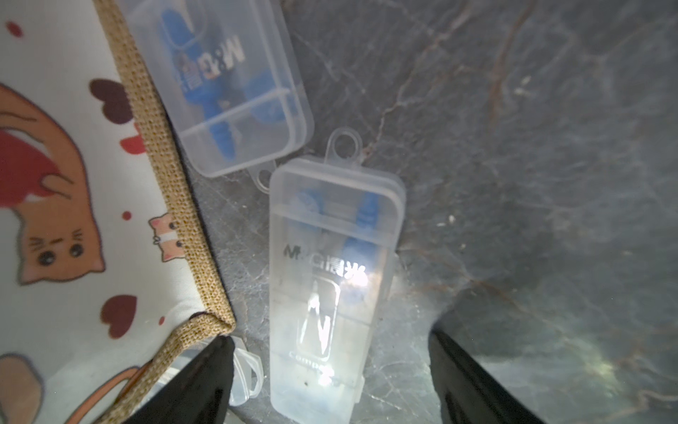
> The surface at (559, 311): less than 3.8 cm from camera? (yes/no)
No
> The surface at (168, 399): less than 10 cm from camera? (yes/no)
Yes
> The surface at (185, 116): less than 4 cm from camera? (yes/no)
No
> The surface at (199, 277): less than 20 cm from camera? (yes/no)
Yes
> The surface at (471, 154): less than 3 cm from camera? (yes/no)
No
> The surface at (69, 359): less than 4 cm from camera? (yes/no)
No
